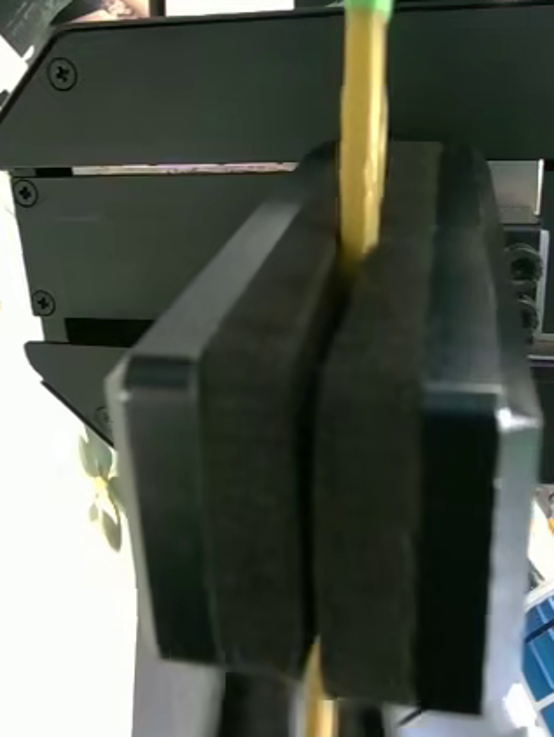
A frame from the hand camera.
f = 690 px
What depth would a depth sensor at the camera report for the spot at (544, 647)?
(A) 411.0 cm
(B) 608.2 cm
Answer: A
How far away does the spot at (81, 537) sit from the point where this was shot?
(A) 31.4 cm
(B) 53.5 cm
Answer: B
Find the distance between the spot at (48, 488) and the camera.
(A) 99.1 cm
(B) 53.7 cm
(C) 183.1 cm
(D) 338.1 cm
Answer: B
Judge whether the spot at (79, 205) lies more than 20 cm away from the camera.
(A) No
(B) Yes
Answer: A
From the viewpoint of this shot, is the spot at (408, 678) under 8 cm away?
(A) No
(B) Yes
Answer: B
